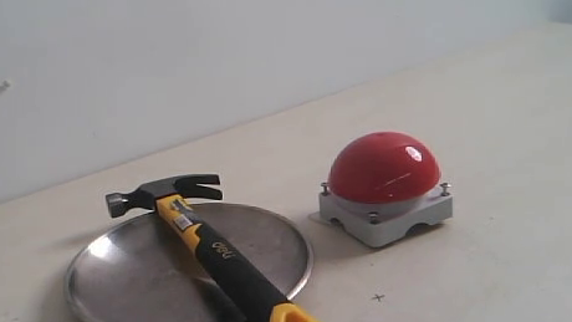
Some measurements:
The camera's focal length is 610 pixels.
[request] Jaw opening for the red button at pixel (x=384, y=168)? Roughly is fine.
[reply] 9 centimetres
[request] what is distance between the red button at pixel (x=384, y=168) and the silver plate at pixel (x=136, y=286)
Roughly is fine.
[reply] 23 centimetres
